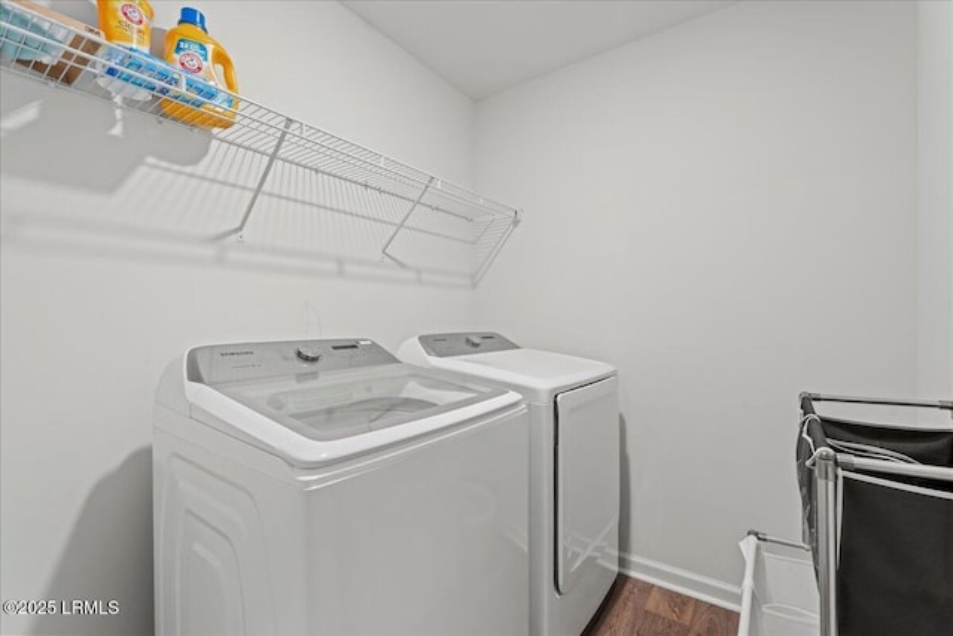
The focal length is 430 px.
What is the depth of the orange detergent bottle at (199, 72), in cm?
127.4
